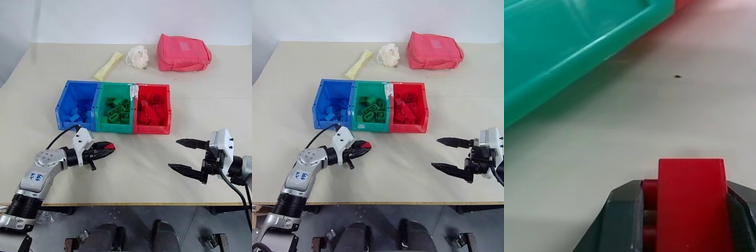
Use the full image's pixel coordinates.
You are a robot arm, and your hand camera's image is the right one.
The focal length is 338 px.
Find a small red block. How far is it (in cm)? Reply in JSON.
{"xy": [692, 219], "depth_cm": 8.1}
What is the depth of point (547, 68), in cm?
10.4
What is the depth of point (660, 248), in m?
0.08
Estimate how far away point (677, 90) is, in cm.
14.8
